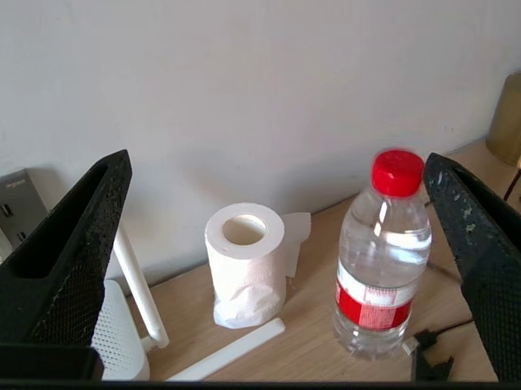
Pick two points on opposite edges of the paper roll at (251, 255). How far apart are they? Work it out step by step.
Physical size ≈ 12.6 cm
Edges: (239, 327), (261, 205)
Size in pixels = sqrt((261 - 239)^2 + (327 - 205)^2) = 124 px
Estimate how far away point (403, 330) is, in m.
0.339
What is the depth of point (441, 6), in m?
0.465
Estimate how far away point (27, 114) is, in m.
0.311
